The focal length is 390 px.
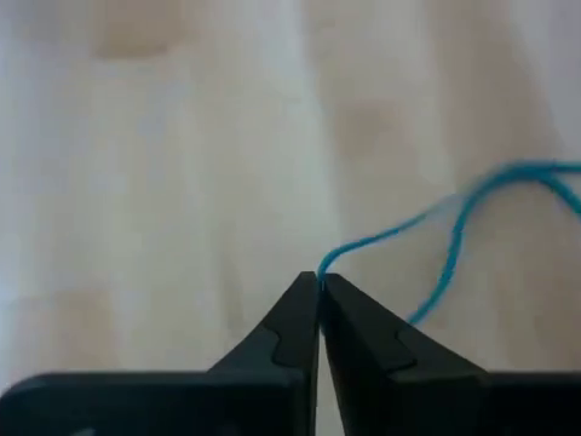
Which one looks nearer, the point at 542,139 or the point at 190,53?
the point at 542,139

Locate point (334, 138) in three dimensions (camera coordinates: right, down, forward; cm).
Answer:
(1.6, -3.0, 14.8)

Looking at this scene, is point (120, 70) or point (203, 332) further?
point (120, 70)

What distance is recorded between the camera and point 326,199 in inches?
5.68

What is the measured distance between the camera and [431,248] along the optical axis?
0.450 ft

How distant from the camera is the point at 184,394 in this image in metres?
0.035

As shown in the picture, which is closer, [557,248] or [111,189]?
[557,248]

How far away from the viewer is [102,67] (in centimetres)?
16.5

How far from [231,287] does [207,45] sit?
9.8 cm

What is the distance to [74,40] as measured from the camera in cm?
16.8

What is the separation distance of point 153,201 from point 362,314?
0.339ft

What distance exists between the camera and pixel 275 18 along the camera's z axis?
158mm

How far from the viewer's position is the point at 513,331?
0.130 metres

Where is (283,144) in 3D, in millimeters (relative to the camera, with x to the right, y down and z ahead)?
(-3, -28, 150)

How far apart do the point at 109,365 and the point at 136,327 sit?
1.7 centimetres

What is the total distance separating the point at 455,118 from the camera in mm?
143

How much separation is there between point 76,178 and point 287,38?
10.2cm

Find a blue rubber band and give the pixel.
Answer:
(459, 228)
